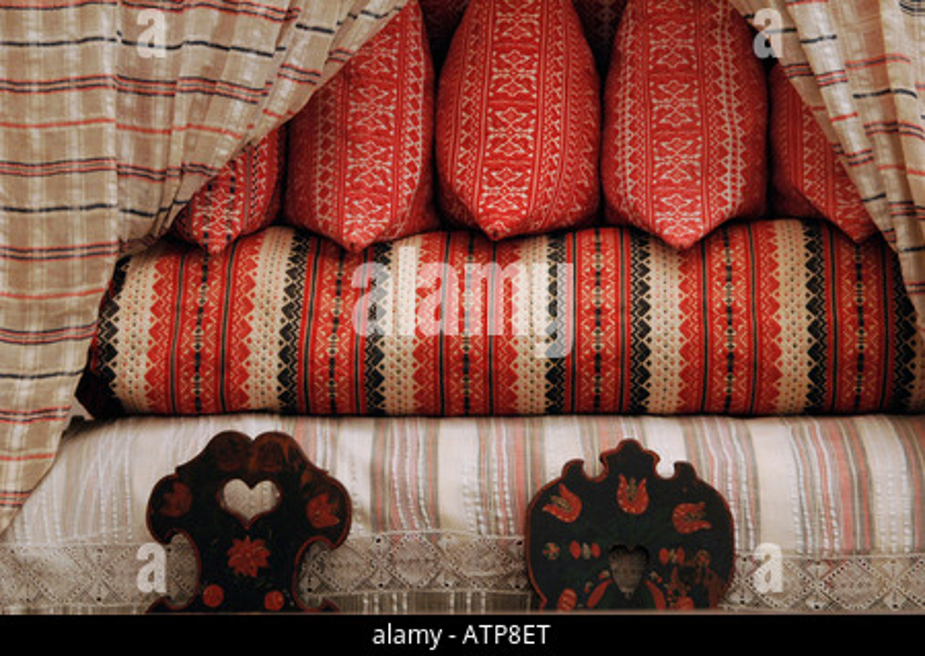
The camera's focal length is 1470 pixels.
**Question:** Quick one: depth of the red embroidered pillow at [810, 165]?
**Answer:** 2.53 meters

